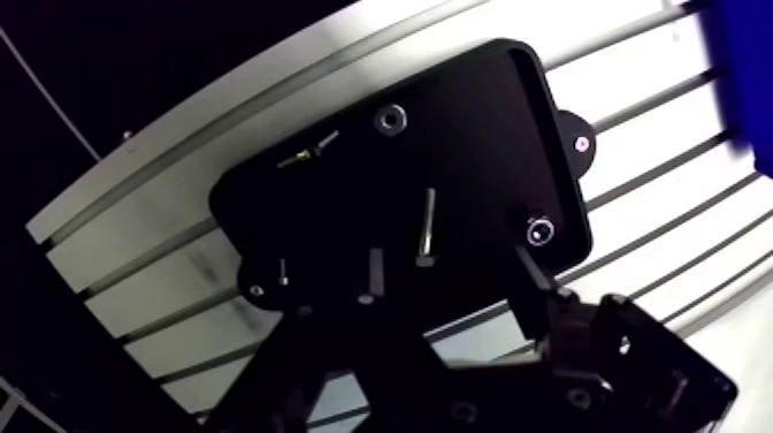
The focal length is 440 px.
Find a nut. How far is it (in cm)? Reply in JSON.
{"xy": [391, 119], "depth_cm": 23.5}
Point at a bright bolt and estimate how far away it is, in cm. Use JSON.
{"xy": [426, 225], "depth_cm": 25.4}
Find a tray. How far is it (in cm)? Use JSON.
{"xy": [483, 126], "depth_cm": 23.7}
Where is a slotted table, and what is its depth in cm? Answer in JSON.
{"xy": [150, 253], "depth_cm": 28.6}
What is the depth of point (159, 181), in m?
0.25
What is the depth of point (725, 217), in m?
0.27
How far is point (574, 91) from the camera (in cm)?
23.3
